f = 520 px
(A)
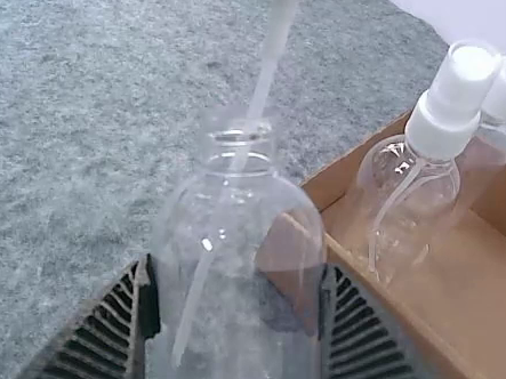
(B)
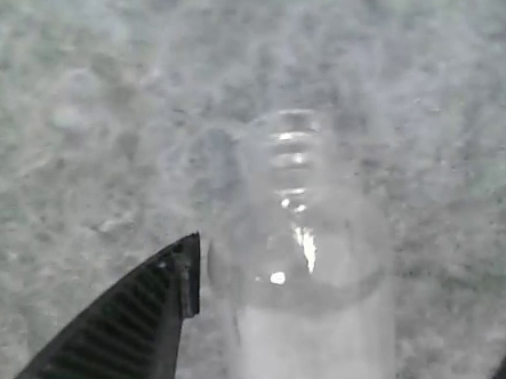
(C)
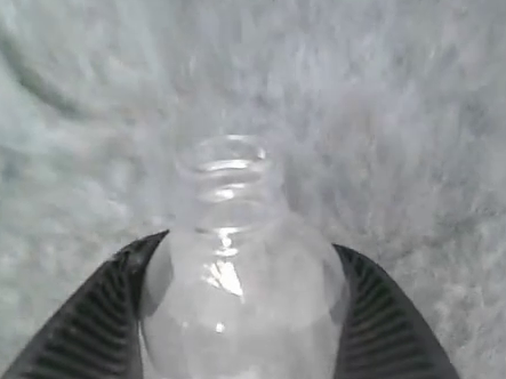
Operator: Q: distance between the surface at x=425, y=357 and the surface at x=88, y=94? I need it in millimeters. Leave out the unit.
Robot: 117
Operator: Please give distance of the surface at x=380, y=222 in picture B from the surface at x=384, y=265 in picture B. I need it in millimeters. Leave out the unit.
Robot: 14
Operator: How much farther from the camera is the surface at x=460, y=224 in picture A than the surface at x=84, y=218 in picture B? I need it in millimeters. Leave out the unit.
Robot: 171
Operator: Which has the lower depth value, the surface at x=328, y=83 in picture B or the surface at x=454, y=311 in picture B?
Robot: surface at x=328, y=83 in picture B
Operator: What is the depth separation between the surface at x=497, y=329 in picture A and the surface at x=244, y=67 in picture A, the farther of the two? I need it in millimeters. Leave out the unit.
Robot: 98
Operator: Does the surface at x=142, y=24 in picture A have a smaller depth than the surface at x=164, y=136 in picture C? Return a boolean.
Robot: false
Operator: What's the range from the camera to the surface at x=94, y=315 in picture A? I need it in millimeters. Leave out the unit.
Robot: 104
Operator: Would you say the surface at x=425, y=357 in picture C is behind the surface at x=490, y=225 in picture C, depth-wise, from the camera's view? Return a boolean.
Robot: false
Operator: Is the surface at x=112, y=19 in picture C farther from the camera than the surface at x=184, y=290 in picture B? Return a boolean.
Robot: true
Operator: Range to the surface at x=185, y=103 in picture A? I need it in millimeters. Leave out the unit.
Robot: 334
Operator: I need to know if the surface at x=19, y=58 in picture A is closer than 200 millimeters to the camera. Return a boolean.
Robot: false
